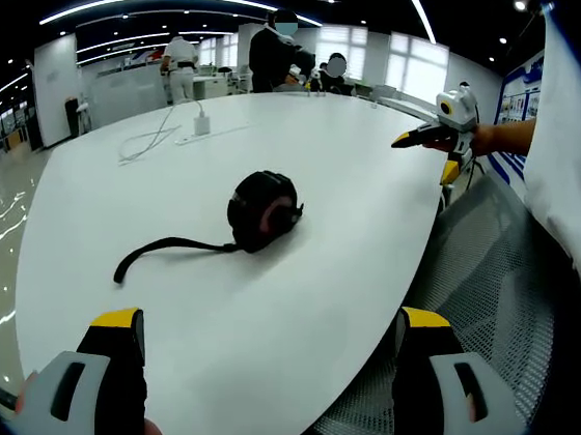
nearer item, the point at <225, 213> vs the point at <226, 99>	The point at <225, 213>
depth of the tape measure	226 mm
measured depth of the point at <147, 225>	276 mm
